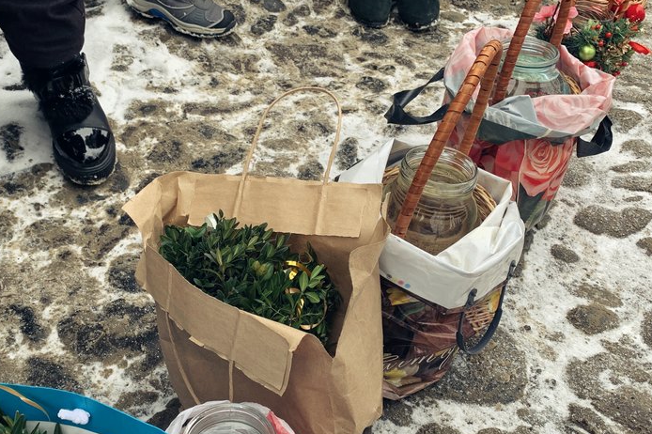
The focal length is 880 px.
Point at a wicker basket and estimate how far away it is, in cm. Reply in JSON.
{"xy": [412, 314], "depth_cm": 108.0}
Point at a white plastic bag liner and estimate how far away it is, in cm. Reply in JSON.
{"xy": [462, 255], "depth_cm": 101.9}
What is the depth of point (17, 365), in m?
1.20
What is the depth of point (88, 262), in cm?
136.0
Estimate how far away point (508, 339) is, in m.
1.29
